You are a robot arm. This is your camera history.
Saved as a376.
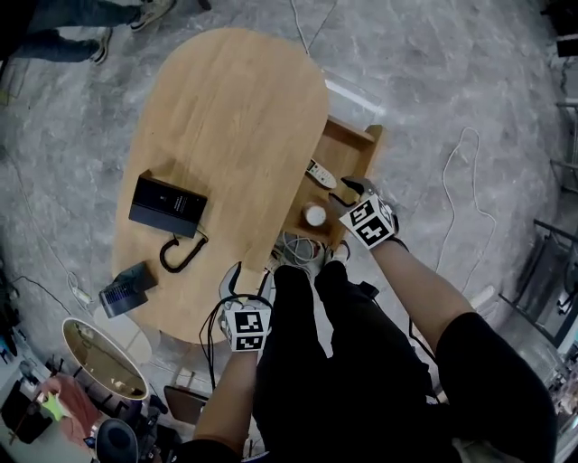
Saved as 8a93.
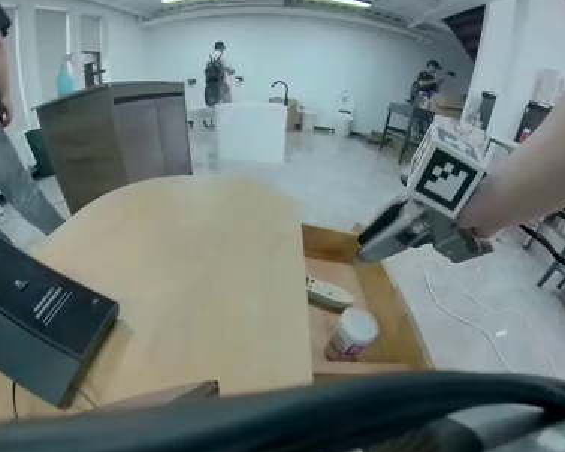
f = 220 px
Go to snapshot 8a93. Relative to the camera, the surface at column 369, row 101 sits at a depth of 4657mm.
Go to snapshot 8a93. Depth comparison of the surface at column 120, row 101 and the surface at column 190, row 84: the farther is the surface at column 190, row 84.
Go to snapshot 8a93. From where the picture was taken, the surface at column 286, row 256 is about 325mm away.
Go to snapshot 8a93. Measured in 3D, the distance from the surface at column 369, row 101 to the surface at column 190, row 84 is 3900mm.
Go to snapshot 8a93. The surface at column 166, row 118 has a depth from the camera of 1207mm.
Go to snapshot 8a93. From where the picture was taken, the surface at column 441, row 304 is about 850mm away.
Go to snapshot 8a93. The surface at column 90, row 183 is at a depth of 900mm.
